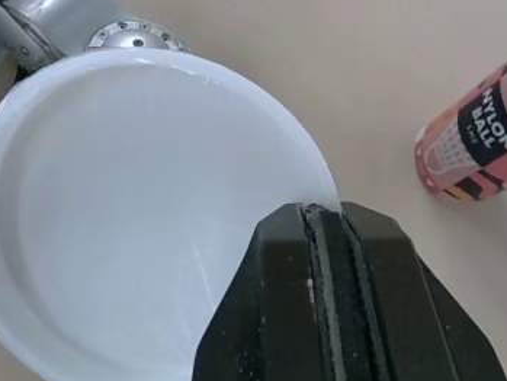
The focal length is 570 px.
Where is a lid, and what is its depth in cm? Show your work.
Position in the image: (125, 221)
Edges: (28, 367), (225, 68)
Apparent size = √((225 − 28)² + (367 − 68)²) = 358 px
Real size ≈ 6.5 cm
Distance from the camera = focal length × real size / apparent size = 570 × 6.5 / 358 = 10.3 cm
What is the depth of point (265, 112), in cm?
10.7
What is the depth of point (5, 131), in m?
0.103
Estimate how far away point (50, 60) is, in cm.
29.8
